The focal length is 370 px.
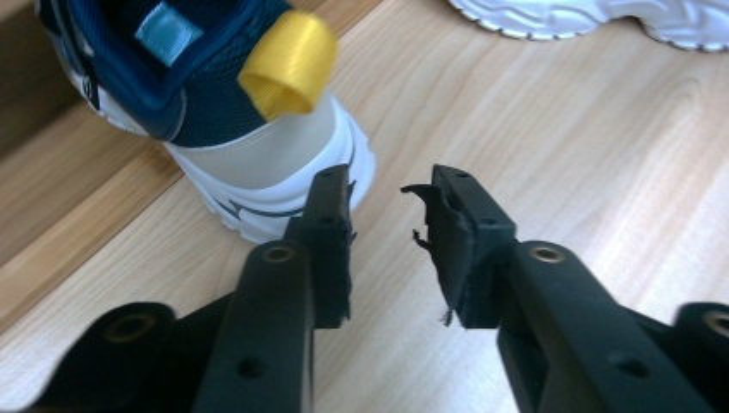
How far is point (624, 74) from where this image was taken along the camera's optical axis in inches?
9.10

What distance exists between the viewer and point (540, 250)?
3.15 inches

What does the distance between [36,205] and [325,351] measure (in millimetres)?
165

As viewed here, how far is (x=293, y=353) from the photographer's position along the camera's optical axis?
0.052m

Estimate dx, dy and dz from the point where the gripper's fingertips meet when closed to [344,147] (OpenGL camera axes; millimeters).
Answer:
(-13, 21, -52)

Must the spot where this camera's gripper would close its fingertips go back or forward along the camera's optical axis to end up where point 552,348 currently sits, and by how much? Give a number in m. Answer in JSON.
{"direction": "back", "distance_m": 0.047}

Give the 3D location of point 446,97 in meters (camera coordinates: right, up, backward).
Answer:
(0.049, 0.065, -0.223)

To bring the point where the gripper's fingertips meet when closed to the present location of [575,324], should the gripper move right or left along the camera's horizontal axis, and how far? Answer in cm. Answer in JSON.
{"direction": "right", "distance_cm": 2.9}

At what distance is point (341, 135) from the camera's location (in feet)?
0.513

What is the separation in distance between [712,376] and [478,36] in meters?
0.227

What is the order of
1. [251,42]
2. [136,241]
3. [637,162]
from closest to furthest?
[251,42] < [136,241] < [637,162]

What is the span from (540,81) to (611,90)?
0.043 meters

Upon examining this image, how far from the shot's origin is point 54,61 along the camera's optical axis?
222 mm

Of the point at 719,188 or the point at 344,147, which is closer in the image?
the point at 344,147

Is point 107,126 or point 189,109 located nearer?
point 189,109

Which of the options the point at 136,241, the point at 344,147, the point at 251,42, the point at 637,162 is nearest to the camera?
the point at 251,42

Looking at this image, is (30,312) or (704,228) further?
(704,228)

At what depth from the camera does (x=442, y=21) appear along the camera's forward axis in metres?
0.243

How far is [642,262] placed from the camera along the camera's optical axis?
0.628 ft

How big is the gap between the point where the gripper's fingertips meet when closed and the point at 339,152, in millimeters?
55

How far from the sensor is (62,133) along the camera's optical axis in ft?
0.671

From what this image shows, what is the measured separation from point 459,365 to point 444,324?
0.019 metres

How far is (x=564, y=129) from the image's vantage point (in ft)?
0.712

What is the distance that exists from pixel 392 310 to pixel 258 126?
0.106 meters

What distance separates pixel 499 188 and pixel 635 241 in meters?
0.075

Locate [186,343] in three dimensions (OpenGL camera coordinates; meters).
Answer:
(-0.030, -0.023, -0.062)

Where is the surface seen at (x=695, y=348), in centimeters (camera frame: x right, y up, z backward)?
(5.5, -2.4, -6.2)
